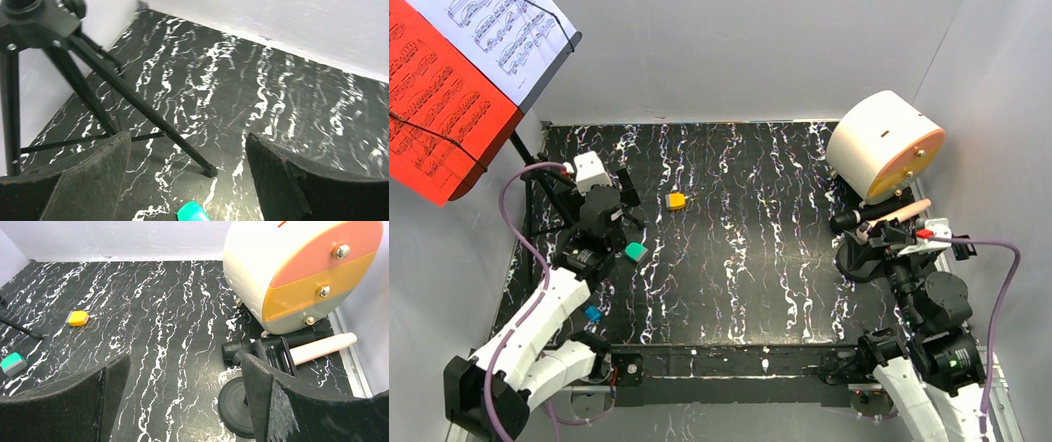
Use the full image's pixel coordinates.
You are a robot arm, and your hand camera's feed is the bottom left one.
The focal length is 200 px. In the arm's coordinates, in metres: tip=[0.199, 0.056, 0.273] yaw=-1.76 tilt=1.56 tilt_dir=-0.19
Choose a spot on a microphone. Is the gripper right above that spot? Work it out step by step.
Microphone: pixel (234, 351)
Where the gripper would land: (209, 436)
Error right in the picture ~ 0.063 m
Error up in the picture ~ 0.150 m
Picture right, in the arm's axes = (cos(yaw), sin(yaw)) = (cos(-1.76), sin(-1.76)) = (-0.188, -0.982)
Picture up, in the arm's axes = (-sin(yaw), cos(yaw)) = (0.982, -0.188)
Move = error right * picture right + error up * picture up = 0.063 * (-0.188, -0.982) + 0.150 * (0.982, -0.188) = (0.135, -0.090) m
Goal = tip + move = (0.199, 0.056) + (0.135, -0.090) = (0.334, -0.034) m
Length of the move = sqrt(0.135**2 + (-0.090)**2) = 0.162 m
Lined up (within 0.02 m)? 0.162 >= 0.02, so no
